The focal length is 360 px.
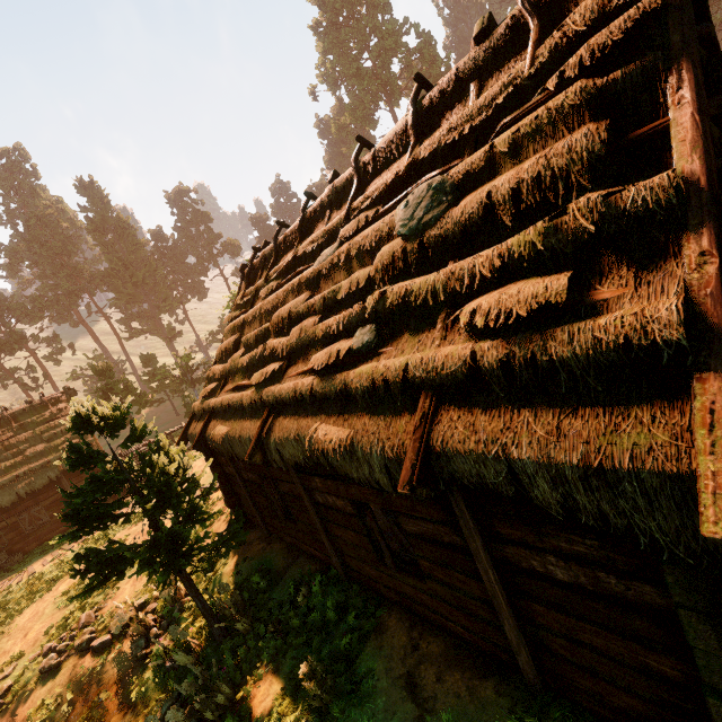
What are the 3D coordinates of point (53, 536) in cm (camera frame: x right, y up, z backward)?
(-1739, -992, -2042)

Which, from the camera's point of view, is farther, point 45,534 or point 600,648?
point 45,534

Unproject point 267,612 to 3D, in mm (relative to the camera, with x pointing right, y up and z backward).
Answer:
(-2107, -5682, -8172)

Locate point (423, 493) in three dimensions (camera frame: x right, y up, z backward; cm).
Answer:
(57, -121, -330)

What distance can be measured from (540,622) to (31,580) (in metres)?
21.1

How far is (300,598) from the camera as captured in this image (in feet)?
25.0

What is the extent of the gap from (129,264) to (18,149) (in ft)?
79.8

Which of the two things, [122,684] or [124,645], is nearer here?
[122,684]

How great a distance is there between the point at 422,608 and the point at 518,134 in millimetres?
6629

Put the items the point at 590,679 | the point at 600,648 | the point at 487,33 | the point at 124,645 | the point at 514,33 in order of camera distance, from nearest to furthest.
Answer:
the point at 600,648, the point at 590,679, the point at 514,33, the point at 487,33, the point at 124,645

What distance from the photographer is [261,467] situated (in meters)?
8.53

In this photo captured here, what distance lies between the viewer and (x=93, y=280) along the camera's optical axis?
5322 centimetres

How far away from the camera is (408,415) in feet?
12.6

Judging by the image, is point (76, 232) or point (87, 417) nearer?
point (87, 417)

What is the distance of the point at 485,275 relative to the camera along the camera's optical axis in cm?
357

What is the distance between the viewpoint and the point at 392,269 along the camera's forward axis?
17.5 ft

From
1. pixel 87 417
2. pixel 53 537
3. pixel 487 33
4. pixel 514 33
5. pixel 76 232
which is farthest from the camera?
pixel 76 232

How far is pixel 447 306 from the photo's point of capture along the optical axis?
4004 millimetres

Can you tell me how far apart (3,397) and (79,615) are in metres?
79.1

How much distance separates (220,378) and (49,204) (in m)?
65.1

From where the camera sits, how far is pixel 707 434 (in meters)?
1.89

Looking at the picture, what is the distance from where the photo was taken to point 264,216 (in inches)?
2726

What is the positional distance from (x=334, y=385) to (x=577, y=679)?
420cm
